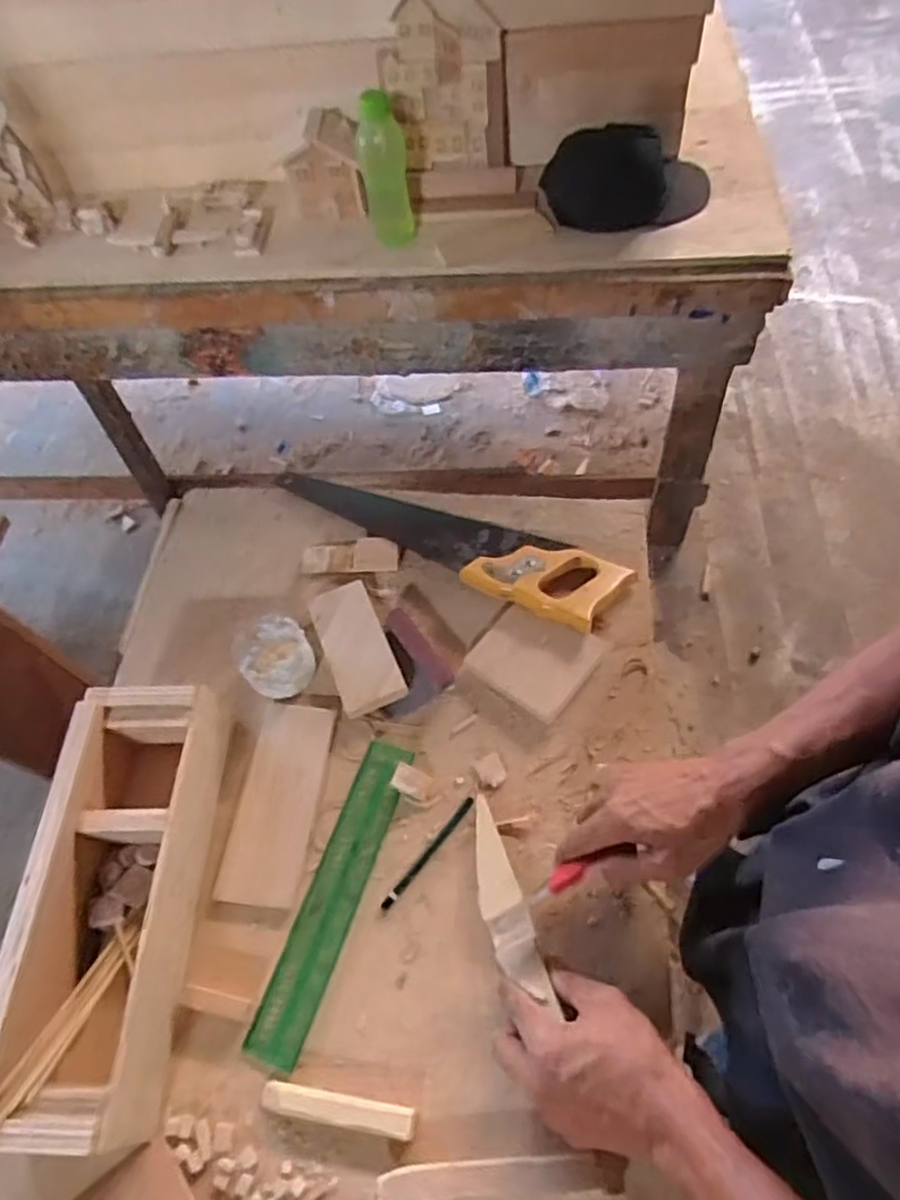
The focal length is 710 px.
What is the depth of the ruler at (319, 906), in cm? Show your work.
Edges: (394, 745), (265, 1067)
Real size across the view ≈ 28.3 cm
Apparent size = √((394 − 265)² + (1067 − 745)²) = 347 px
Distance from the camera = focal length × real size ÷ apparent size = 710 × 28.3 ÷ 347 = 57.9 cm
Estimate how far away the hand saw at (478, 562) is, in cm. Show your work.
Edges: (278, 482), (615, 603)
Real size across the view ≈ 37.5 cm
Apparent size = √((615 − 278)² + (603 − 482)²) = 358 px
Distance from the camera = focal length × real size ÷ apparent size = 710 × 37.5 ÷ 358 = 74.4 cm
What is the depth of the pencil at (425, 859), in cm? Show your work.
Edges: (473, 797), (381, 911)
Real size across the view ≈ 12.1 cm
Apparent size = √((473 − 381)² + (911 − 797)²) = 146 px
Distance from the camera = focal length × real size ÷ apparent size = 710 × 12.1 ÷ 146 = 58.8 cm
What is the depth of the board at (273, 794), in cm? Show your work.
Edges: (300, 705), (251, 908)
Real size across the view ≈ 18.3 cm
Apparent size = √((300 − 251)² + (908 − 705)²) = 209 px
Distance from the camera = focal length × real size ÷ apparent size = 710 × 18.3 ÷ 209 = 62.2 cm
